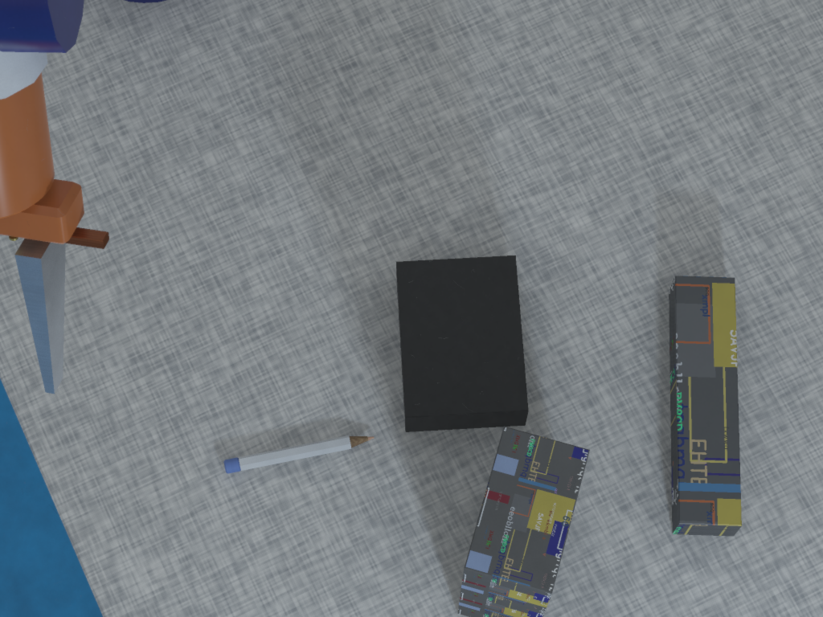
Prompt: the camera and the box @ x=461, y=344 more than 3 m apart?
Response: No.

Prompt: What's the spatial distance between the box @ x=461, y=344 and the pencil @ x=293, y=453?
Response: 0.15 m.

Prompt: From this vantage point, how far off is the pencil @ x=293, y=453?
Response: 1.37 m.

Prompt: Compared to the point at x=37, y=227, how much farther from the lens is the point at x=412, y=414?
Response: 0.39 m.

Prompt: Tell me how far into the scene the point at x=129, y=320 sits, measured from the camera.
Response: 1.42 m.

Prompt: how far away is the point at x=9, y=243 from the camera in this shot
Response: 1.44 m.

